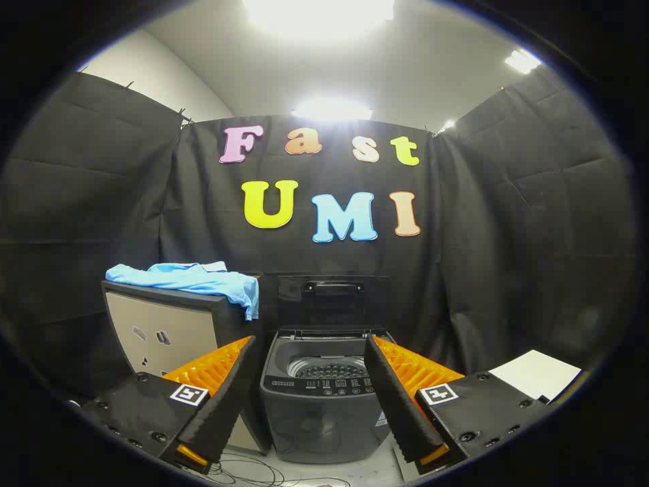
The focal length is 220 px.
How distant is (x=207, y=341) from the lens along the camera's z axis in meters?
0.36

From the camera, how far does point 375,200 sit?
120.9 centimetres

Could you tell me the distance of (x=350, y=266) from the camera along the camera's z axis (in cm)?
116.1

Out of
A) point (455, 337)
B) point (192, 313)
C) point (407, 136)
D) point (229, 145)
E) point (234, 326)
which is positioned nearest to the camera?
point (192, 313)

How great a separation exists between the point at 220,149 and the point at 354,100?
2029 mm

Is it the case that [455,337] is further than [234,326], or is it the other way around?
[455,337]

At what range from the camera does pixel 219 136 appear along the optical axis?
3.790 ft

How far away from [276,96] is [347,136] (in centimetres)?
178.1

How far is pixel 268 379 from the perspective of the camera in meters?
0.44

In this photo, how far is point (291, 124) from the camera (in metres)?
1.27

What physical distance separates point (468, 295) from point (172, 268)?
126.2 cm

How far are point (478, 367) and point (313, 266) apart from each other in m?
1.12

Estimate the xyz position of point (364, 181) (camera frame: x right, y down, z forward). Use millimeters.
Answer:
(234, -412, 1225)

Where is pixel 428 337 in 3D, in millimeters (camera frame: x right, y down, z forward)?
(658, 660, 1161)

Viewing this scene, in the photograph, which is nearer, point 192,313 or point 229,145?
point 192,313

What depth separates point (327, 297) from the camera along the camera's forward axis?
658mm

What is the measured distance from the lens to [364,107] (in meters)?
2.34

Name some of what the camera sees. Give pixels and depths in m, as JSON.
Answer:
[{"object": "open washing machine", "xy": [321, 399], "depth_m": 0.382}, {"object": "cabinet", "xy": [165, 331], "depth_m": 0.357}]
